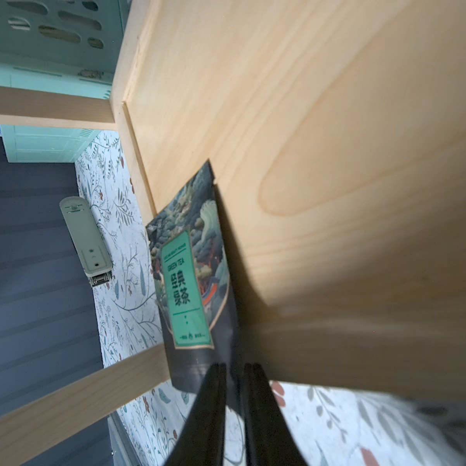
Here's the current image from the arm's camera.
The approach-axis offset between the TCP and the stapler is 25.1cm.
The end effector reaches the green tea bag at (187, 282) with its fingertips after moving 2.3cm to the left, 1.6cm up and 3.1cm forward.
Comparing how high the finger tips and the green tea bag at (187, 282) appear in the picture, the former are lower.
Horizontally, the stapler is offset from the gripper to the left.
